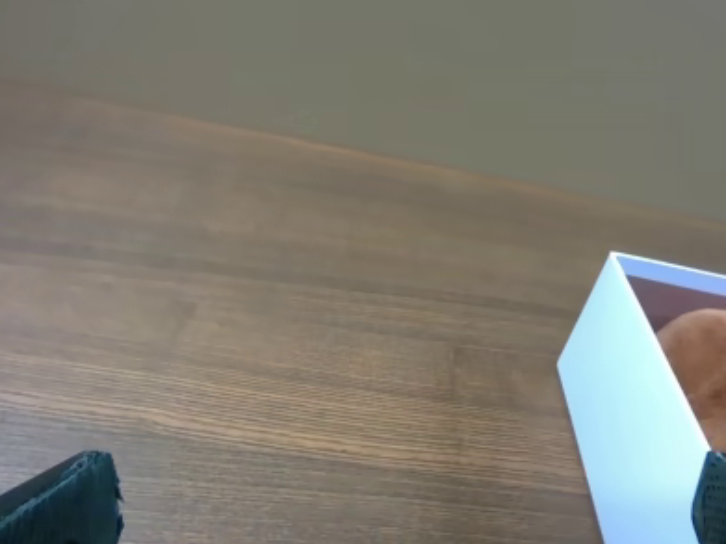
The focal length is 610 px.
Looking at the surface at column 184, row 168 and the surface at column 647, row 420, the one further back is the surface at column 184, row 168.
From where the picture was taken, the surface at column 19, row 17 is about 22.6 in away.
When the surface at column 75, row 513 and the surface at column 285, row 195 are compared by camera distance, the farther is the surface at column 285, row 195.
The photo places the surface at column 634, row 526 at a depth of 10.3 in.
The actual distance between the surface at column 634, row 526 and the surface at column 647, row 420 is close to 1.9 in.
